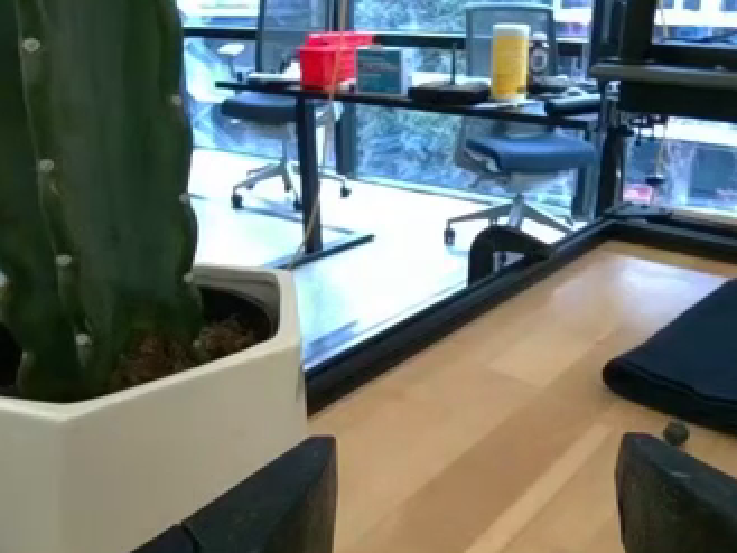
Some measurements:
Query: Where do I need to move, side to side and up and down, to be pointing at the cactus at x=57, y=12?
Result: left 0.107 metres / up 0.074 metres
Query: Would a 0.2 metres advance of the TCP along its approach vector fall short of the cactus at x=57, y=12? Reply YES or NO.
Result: NO
